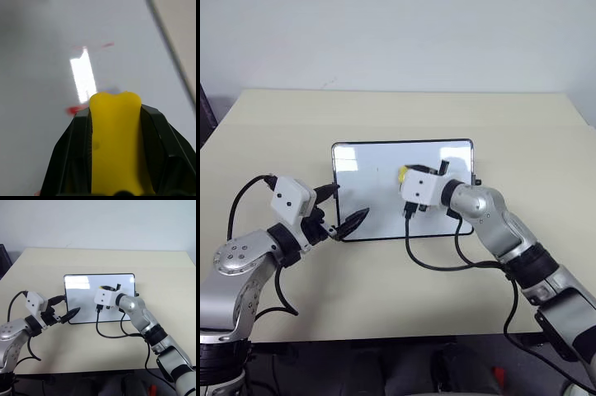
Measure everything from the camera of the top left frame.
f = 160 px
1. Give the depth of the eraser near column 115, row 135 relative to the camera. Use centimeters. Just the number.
8.3
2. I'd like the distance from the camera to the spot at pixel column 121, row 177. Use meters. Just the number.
0.074
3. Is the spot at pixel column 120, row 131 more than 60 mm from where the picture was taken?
yes
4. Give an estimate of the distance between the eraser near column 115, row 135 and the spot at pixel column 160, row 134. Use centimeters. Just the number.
2.4
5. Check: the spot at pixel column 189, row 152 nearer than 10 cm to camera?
yes
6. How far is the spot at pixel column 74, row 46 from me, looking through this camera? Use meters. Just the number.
0.133
